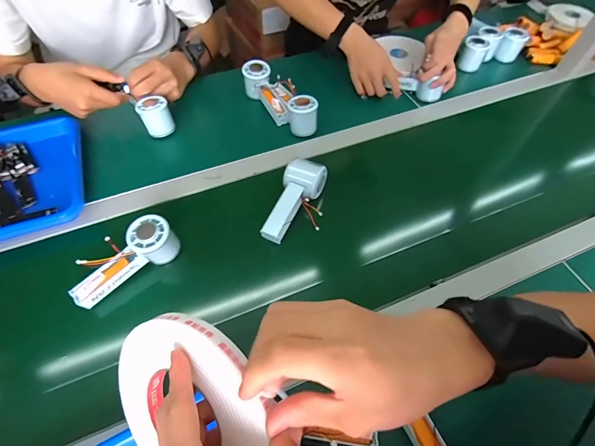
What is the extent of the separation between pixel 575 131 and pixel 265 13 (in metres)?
1.336

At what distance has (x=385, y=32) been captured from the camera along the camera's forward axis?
908 mm

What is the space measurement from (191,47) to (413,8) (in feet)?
3.515

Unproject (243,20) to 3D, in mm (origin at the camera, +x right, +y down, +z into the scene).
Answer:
(-199, -748, 1187)

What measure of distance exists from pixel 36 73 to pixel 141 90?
173 mm

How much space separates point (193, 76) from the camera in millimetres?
707

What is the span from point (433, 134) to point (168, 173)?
1.035 meters

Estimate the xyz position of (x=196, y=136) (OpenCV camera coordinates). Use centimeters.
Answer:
(-22.2, -18.9, 70.6)

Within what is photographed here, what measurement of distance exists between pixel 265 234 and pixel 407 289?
104.7 cm

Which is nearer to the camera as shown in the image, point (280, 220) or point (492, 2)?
point (280, 220)

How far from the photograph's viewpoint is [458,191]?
1.352 metres

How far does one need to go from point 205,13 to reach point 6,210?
62.4 centimetres

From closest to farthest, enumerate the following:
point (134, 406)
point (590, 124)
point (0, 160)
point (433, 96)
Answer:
point (134, 406), point (0, 160), point (433, 96), point (590, 124)

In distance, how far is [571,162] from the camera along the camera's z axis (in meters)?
1.474

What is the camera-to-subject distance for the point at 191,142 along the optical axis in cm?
70.2

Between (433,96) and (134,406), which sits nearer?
(134,406)

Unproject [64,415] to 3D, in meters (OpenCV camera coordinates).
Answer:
(-0.553, 0.460, 0.764)

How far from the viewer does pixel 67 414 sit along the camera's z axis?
0.770 m

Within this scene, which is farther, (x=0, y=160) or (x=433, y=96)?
(x=433, y=96)

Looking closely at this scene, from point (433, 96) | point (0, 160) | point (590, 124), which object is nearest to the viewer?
point (0, 160)

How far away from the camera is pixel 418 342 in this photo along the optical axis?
0.686 feet

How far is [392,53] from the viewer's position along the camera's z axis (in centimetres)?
78.5

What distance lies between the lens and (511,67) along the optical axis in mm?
788
